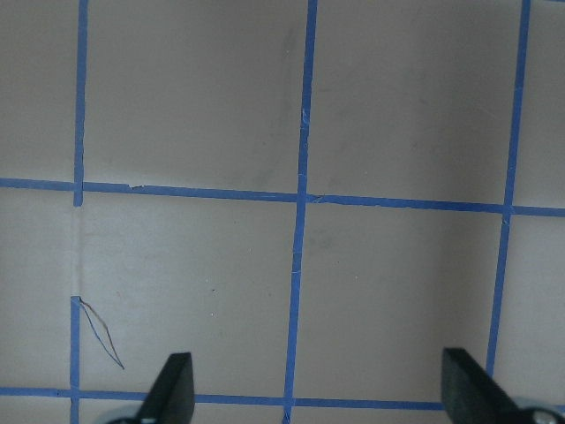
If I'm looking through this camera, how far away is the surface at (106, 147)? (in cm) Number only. 44.3
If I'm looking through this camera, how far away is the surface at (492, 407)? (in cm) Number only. 11.0
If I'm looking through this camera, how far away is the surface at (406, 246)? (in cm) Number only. 46.8
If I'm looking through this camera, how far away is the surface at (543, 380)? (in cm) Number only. 49.0
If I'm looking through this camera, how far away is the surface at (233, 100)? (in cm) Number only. 44.4
